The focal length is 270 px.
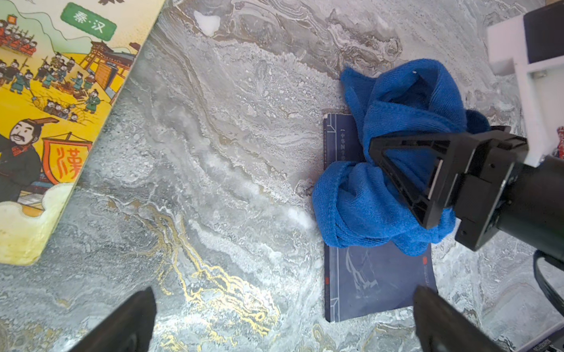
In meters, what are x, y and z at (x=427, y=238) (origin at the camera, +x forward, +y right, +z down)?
(0.235, 0.126, 0.049)

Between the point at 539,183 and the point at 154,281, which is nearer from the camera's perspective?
the point at 539,183

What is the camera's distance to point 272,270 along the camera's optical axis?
244 mm

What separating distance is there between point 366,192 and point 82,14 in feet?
0.796

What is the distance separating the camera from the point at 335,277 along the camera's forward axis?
0.874 feet

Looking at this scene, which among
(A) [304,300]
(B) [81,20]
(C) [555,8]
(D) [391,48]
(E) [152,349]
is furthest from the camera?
(D) [391,48]

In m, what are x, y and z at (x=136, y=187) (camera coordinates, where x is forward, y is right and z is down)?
(0.197, -0.106, 0.007)

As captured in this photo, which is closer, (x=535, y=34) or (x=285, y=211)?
(x=535, y=34)

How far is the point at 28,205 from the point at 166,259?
91 millimetres

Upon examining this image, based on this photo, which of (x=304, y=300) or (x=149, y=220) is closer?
(x=149, y=220)

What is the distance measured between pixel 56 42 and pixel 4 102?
0.154 ft

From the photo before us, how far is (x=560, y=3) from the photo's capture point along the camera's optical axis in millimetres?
148

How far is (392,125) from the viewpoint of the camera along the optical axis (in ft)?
0.721

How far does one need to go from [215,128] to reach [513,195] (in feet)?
0.703

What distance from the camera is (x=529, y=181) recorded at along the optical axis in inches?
6.58

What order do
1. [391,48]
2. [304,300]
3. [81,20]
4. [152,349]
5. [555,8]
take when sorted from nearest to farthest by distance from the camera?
[555,8], [81,20], [152,349], [304,300], [391,48]

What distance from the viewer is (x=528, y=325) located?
420 mm

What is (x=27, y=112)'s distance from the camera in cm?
16.8

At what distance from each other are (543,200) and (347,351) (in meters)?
0.210

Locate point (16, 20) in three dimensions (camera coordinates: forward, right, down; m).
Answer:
(0.164, -0.170, -0.093)

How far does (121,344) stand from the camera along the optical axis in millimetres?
82

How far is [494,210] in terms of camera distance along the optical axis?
17.2 centimetres

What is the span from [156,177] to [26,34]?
0.385 feet
